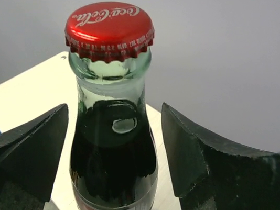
**Say how far the tool tip is from the coca-cola bottle at [112, 168]. [meters] Format: JSON**
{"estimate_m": 0.053}

